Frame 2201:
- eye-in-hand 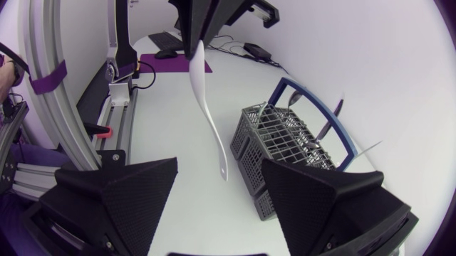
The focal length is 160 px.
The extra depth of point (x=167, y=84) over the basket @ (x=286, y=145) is 0.30 m.
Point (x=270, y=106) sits 0.35 m from the camera.
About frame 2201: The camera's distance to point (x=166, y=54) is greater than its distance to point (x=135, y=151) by 0.41 m.
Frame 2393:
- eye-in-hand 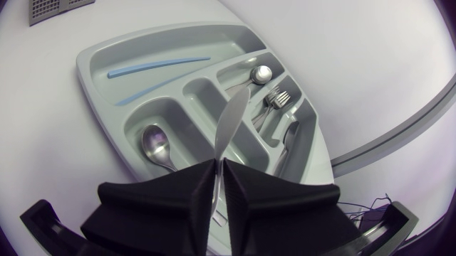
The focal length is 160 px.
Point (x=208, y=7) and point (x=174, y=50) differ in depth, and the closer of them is point (x=174, y=50).
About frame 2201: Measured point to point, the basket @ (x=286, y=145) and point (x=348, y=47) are 0.71 m apart.
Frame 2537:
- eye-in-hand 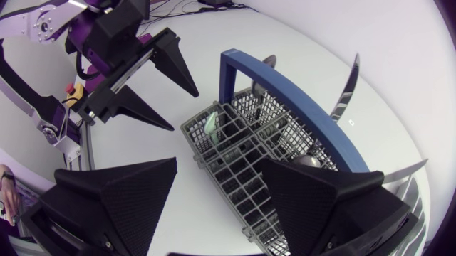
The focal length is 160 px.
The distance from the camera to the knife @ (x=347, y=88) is 0.12 m.
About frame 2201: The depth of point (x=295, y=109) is 0.65 m.
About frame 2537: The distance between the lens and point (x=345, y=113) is 0.35 m.
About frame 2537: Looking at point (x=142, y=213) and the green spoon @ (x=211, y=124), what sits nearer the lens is point (x=142, y=213).
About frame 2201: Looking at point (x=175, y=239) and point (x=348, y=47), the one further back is point (x=348, y=47).
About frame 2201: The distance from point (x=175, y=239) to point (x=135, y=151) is 0.22 m.
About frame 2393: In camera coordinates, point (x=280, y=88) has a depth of 0.36 m.
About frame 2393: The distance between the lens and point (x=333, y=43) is 0.44 m.
